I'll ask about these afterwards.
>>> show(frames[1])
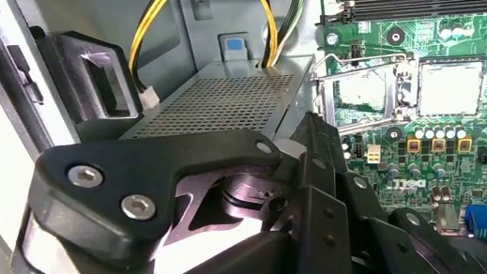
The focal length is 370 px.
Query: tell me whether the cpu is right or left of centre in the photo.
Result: right
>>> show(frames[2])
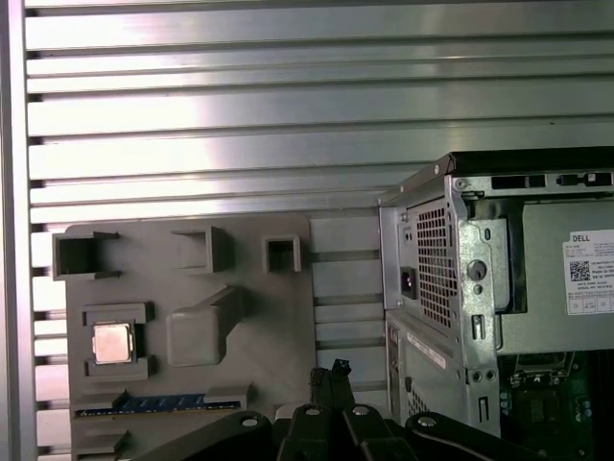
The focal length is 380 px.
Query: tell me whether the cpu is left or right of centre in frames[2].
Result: left
